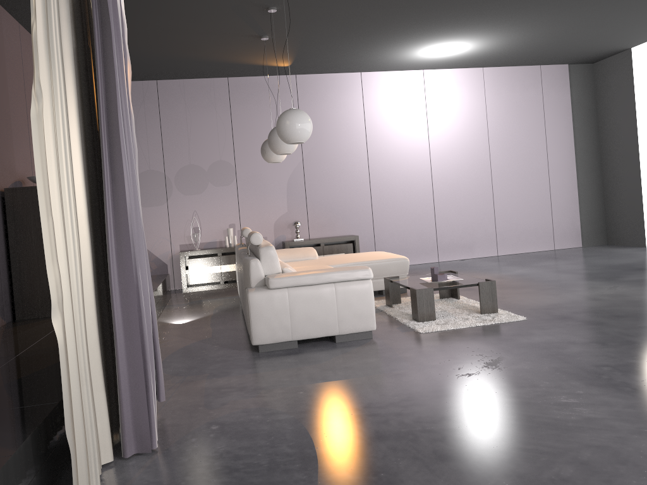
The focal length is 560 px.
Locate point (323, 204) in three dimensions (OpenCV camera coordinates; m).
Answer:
(0.00, -0.16, 8.39)

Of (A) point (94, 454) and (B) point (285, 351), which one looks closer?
(A) point (94, 454)

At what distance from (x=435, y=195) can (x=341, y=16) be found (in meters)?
3.66

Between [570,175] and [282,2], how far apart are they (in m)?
6.00

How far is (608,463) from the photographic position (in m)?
2.03

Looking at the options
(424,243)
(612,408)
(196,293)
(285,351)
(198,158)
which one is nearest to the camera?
(612,408)

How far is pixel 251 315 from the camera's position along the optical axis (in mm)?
3997

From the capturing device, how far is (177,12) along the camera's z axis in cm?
540

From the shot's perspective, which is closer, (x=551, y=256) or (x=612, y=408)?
(x=612, y=408)

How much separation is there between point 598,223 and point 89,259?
8.84 metres

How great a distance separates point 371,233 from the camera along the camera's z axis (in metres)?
8.53

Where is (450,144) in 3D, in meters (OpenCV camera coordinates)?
(1.98, -1.10, 8.76)

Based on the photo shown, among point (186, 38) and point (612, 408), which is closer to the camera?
point (612, 408)

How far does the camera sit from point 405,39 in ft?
22.8

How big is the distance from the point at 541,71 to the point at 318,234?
451 centimetres

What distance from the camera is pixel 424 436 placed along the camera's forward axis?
2.39 metres

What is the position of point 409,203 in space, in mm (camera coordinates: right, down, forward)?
(1320, -183, 8632)

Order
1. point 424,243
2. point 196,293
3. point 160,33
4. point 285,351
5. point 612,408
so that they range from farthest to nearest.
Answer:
point 424,243
point 196,293
point 160,33
point 285,351
point 612,408

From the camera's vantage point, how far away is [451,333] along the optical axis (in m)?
4.13

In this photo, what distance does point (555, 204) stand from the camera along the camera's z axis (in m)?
9.09

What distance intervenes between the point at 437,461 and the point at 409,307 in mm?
3078

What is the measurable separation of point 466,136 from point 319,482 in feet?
24.5

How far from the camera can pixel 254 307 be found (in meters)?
4.00
